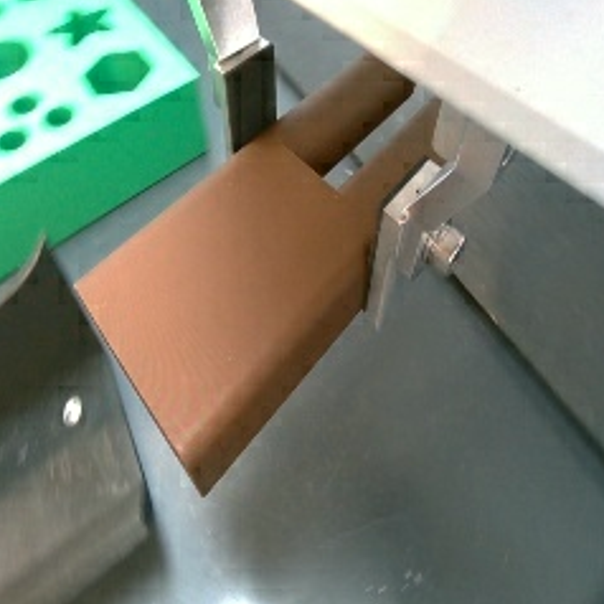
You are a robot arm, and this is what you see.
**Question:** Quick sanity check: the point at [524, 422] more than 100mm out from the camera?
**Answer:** Yes.

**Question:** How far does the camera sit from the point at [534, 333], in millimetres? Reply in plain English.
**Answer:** It's 224mm away.

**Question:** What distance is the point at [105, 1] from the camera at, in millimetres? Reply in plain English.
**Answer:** It's 348mm away.

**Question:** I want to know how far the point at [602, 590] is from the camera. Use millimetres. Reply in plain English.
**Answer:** The camera is 180mm from the point at [602, 590].

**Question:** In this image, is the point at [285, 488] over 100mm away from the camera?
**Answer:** Yes.

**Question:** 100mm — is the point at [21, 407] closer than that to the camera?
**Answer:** No.

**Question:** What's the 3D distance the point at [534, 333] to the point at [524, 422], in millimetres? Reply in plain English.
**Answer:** Around 38mm.

